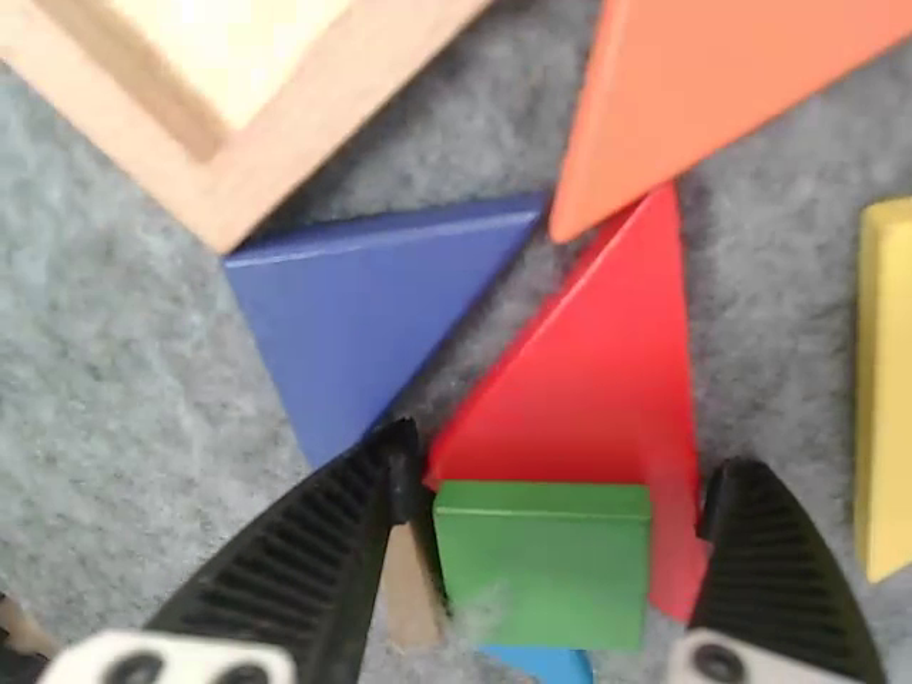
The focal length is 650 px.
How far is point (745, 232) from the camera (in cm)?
9.5
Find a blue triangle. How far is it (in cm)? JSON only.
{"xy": [365, 307], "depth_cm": 10.2}
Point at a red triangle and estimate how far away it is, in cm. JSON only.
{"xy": [599, 371], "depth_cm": 10.2}
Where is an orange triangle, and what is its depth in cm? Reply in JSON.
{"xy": [714, 70], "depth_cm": 7.5}
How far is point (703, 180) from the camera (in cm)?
9.2
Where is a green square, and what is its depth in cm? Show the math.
Location: (540, 563)
Edge pixels: (441, 563), (649, 568)
Size in pixels = sqrt((649 - 441)**2 + (568 - 563)**2) = 208 px
Physical size ~ 3.7 cm
Depth = focal length * physical size / size in pixels = 650 * 3.7 / 208 = 11.6 cm
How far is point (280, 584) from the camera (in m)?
0.086
